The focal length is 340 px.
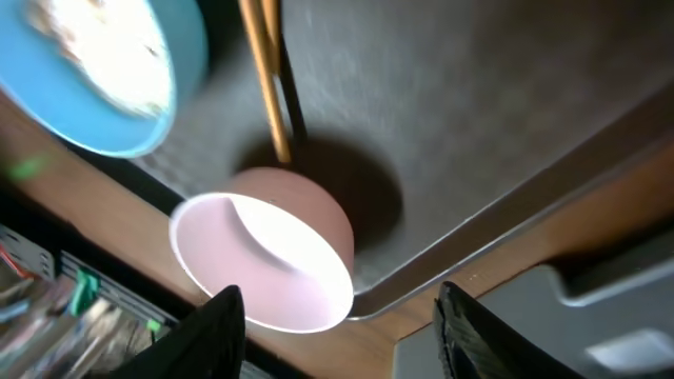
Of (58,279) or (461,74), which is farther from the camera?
(58,279)

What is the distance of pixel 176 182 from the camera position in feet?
0.835

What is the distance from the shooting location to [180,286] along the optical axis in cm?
35.0

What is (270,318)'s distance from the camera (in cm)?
24.7

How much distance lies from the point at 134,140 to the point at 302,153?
0.312 feet

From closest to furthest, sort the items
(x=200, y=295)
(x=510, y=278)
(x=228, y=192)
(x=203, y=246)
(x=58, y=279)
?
(x=228, y=192) < (x=510, y=278) < (x=203, y=246) < (x=200, y=295) < (x=58, y=279)

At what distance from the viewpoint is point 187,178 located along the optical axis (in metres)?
0.248

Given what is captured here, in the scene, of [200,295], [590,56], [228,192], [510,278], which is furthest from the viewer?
[200,295]

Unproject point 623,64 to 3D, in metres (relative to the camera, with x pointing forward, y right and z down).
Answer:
(0.136, 0.117, -0.050)

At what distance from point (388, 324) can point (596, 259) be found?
154 mm

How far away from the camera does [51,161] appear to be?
11.34 inches

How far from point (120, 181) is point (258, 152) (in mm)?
128

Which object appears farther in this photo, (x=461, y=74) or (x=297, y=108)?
(x=297, y=108)

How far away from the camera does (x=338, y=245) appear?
190mm

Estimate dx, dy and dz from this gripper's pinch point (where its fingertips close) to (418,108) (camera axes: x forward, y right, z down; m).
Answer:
(0.075, 0.042, -0.074)

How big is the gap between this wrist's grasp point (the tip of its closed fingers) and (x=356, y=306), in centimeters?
19.0

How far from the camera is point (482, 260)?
21.0 cm

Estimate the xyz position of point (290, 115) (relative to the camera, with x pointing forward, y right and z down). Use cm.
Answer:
(19.3, -2.5, -4.1)

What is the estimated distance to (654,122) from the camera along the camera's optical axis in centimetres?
14.4

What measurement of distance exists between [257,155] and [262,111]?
3.2cm

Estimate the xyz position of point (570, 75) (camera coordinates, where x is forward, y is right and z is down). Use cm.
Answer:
(14.3, 10.0, -4.8)

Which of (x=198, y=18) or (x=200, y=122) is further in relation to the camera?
(x=200, y=122)

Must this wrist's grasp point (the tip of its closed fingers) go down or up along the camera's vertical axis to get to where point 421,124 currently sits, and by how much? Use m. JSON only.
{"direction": "up", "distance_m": 0.067}

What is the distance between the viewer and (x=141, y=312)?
38.3 cm

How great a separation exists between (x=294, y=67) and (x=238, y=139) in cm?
6.3

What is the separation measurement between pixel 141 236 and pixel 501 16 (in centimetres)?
32.4

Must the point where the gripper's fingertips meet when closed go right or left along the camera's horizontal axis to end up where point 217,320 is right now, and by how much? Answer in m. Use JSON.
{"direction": "left", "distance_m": 0.025}
